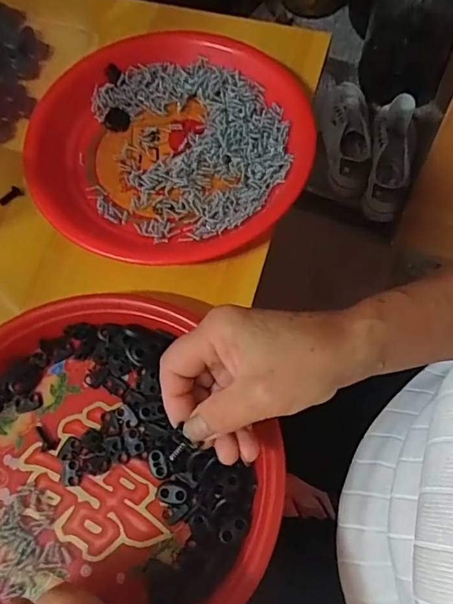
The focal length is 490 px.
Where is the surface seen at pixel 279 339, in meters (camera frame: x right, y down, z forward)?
(0.027, 0.019, 0.250)

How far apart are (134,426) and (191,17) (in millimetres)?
404

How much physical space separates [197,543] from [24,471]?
0.419 ft

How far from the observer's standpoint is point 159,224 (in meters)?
0.401

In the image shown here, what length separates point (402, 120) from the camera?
0.956 metres

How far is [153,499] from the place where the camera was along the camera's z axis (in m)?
0.316

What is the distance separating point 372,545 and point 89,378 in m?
0.224

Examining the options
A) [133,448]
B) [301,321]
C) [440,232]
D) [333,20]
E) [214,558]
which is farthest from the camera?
[333,20]

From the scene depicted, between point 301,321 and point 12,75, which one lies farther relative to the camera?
point 12,75

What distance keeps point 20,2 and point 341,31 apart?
82.0 centimetres

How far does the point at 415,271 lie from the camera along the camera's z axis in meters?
1.001

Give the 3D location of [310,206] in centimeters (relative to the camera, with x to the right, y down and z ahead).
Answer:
(17.0, -19.0, 100.7)

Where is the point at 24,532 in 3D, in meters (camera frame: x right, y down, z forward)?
(-0.130, 0.150, 0.311)

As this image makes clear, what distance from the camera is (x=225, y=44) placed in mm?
459

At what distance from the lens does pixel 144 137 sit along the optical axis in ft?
1.436

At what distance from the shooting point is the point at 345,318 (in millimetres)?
265

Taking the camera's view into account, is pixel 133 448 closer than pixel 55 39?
Yes

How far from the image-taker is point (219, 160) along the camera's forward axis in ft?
1.372

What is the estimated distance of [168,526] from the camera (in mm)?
308

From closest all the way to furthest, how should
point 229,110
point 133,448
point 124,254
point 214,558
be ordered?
1. point 214,558
2. point 133,448
3. point 124,254
4. point 229,110

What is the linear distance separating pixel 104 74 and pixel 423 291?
13.29 inches

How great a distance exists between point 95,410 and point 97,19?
386 mm

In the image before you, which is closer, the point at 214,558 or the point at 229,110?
the point at 214,558
